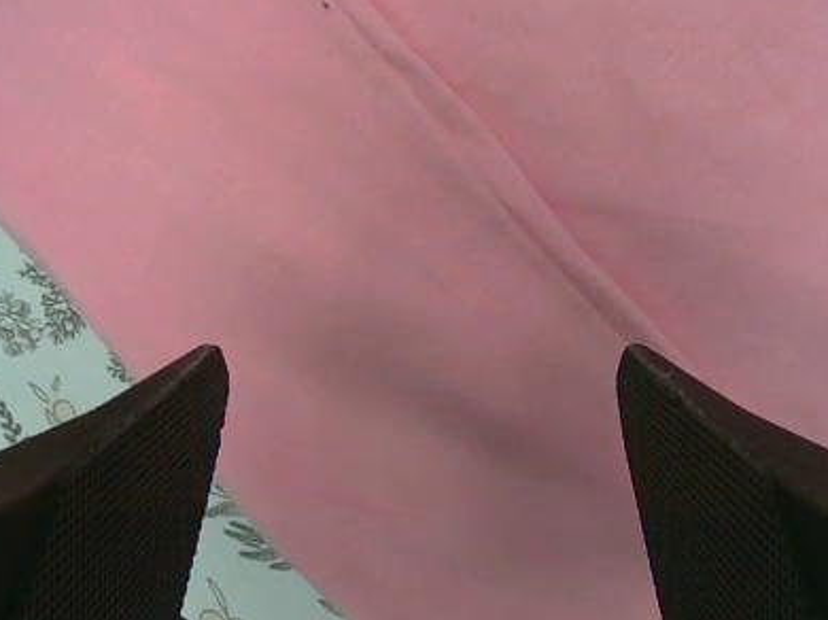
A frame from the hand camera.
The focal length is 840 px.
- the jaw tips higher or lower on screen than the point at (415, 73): lower
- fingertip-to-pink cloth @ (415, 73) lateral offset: left by 0.002 meters
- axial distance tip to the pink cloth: 0.074 meters
